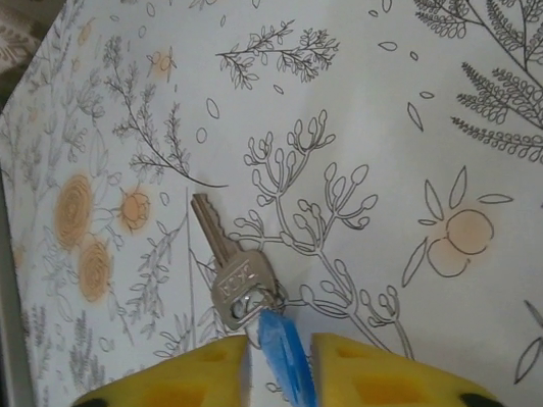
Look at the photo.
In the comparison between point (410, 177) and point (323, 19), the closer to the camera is point (410, 177).
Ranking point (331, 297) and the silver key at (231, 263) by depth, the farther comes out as the silver key at (231, 263).
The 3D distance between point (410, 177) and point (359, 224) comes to 19 mm.
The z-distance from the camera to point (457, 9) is 103 mm.
